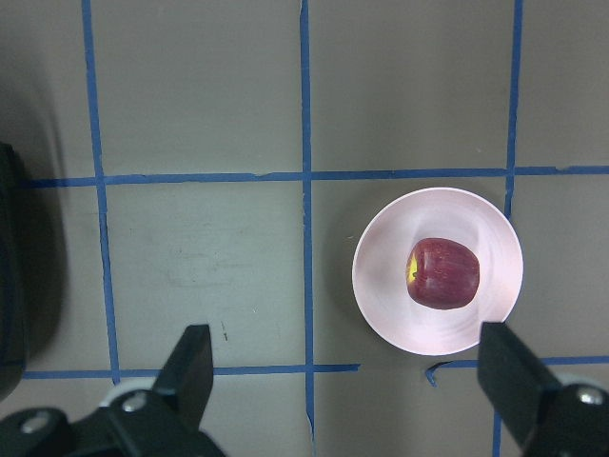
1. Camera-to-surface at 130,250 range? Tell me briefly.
Approximately 0.530 m.
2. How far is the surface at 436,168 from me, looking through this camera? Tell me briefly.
It's 0.525 m away.
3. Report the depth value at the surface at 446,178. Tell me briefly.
0.527 m from the camera.
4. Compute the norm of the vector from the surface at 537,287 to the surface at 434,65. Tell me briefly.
Estimated: 0.296 m.
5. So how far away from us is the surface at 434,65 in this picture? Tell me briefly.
0.509 m.
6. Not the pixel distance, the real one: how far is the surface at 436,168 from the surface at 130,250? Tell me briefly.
Somewhere around 0.375 m.
